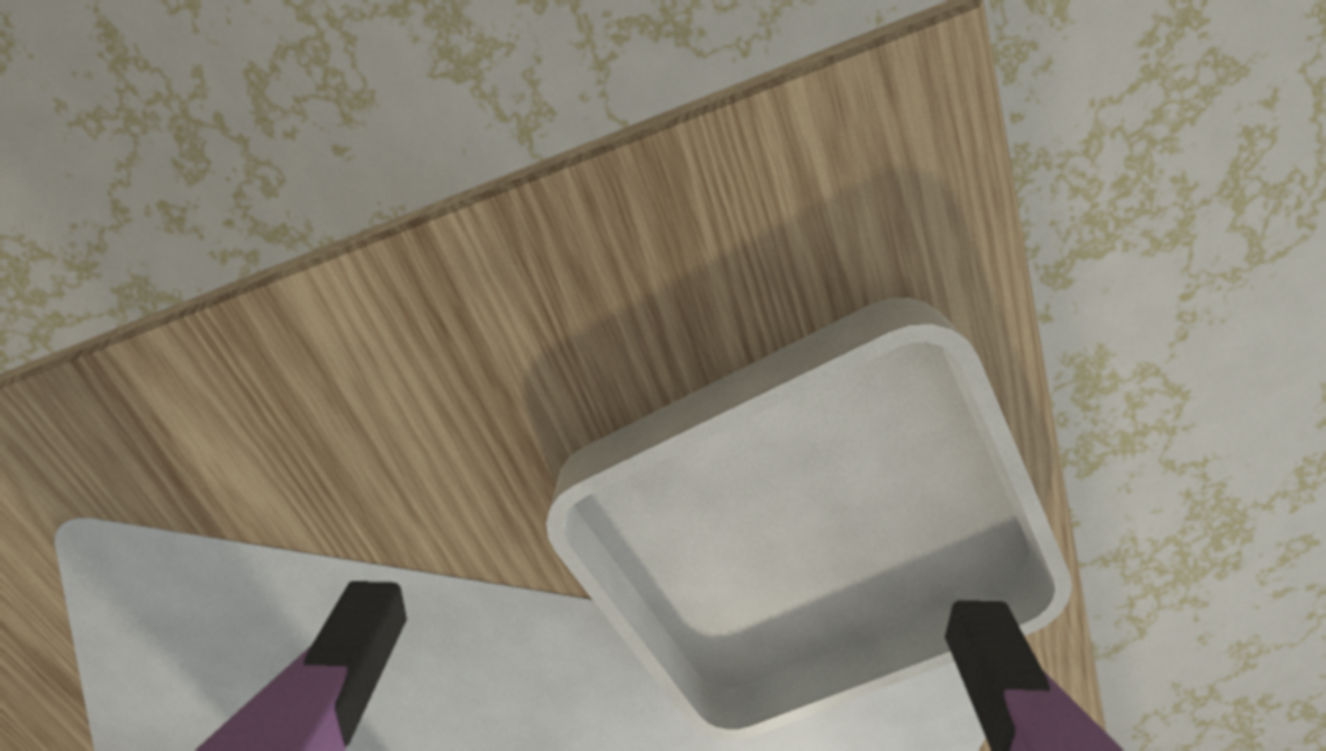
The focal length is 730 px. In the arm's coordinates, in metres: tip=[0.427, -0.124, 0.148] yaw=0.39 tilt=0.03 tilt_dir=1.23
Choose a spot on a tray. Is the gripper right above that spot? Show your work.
Tray: pixel (810, 523)
Spot straight below the gripper: (673, 347)
Error right in the image ≈ 0.046 m
Error up in the image ≈ -0.061 m
Image right, in the arm's axes = (cos(yaw), sin(yaw)) = (cos(0.39), sin(0.39)) = (0.925, 0.380)
Image up, in the arm's axes = (-sin(yaw), cos(yaw)) = (-0.380, 0.925)
Move = error right · image right + error up · image up = 0.046 · (0.925, 0.380) + (-0.061) · (-0.380, 0.925) = (0.066, -0.039) m
Goal = tip + move = (0.427, -0.124) + (0.066, -0.039) = (0.493, -0.163) m
Distance to move = √(0.066² + (-0.039)²) = 0.077 m
Lined up (within 0.02 m)? 0.077 ≥ 0.02, so no
